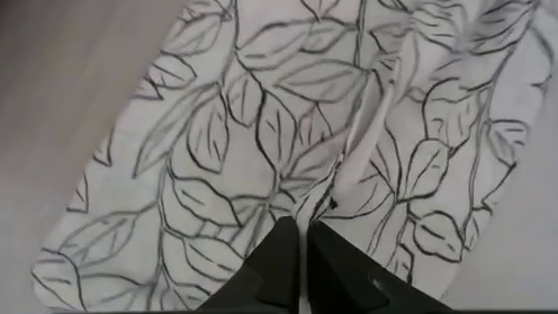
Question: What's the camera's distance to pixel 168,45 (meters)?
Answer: 0.236

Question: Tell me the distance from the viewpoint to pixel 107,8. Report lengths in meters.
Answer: 0.251

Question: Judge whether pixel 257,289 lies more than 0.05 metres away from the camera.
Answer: yes

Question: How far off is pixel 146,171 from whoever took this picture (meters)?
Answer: 0.211

